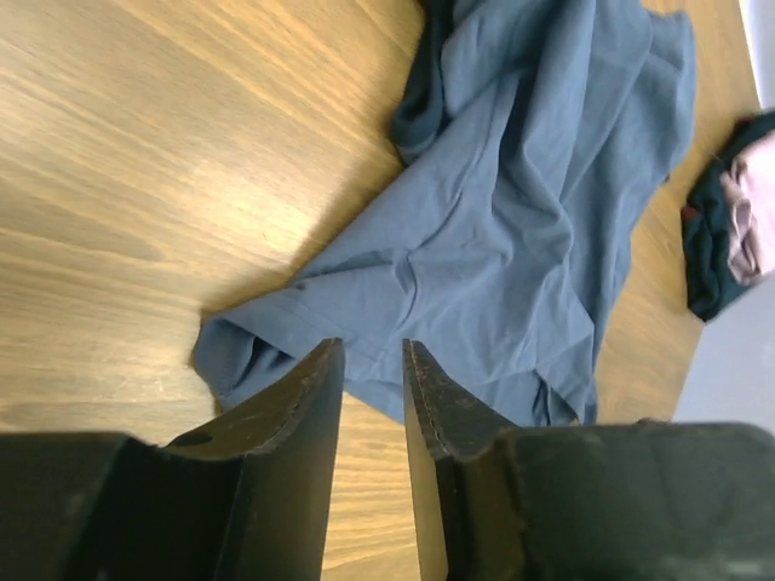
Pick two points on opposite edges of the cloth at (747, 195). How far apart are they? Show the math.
Physical span ≈ 17.5 cm
Opposite edges: (747, 147), (747, 283)
Span in the image = 283 - 147 = 136 px
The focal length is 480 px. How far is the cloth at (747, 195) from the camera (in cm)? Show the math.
Distance = focal length × physical span / span in the image = 480 × 17.5 / 136 = 61.8 cm
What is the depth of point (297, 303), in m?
0.222
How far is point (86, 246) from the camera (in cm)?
17.5
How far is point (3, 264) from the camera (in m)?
0.160
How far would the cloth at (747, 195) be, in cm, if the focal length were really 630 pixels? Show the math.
Distance = focal length × physical span / span in the image = 630 × 17.5 / 136 = 81.1 cm
